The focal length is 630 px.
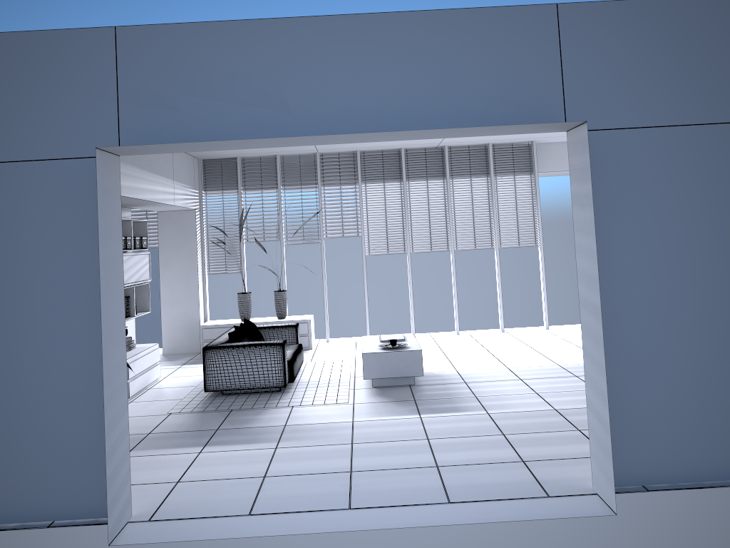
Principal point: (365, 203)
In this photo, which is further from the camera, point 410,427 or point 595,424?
point 410,427

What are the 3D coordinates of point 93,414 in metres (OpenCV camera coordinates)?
(-1.67, 1.30, 3.88)

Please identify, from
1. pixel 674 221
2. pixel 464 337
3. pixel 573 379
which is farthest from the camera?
pixel 464 337

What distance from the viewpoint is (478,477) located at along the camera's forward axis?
416 cm

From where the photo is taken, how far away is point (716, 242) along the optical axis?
13.0ft

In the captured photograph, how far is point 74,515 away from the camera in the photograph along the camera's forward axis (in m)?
3.84

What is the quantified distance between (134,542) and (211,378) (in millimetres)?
3249

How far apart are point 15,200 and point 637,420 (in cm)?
412

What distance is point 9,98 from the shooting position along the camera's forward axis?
398 cm

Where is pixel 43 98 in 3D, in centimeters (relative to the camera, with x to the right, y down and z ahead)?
(-204, -67, 398)

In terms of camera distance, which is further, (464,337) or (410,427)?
(464,337)

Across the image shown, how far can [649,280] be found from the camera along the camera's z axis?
13.0ft

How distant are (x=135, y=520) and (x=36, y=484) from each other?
662 millimetres

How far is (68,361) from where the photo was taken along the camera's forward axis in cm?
389

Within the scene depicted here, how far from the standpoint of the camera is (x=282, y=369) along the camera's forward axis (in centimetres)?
674

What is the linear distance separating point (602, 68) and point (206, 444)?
13.7 ft

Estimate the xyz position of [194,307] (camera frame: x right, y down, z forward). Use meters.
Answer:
(-2.65, 1.62, 9.79)

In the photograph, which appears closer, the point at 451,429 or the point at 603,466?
the point at 603,466

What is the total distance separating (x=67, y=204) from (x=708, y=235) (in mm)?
4046

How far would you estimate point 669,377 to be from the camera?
3.92 m

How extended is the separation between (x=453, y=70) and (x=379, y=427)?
3106mm

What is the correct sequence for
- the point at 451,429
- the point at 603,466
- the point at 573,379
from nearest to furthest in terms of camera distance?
1. the point at 603,466
2. the point at 451,429
3. the point at 573,379

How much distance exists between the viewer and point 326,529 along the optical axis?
11.6ft
